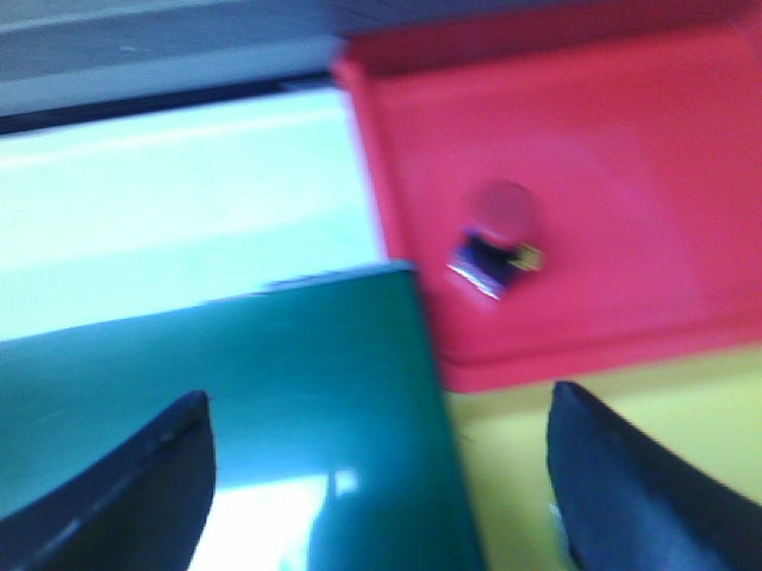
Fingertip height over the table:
0.227m
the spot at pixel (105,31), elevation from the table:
0.088m
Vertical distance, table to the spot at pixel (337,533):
0.066m
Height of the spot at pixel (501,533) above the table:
0.000m
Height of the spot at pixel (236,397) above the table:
0.067m
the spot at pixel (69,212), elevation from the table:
0.000m
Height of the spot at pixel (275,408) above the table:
0.067m
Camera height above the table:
0.347m
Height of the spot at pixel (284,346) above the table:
0.068m
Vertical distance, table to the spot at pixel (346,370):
0.067m
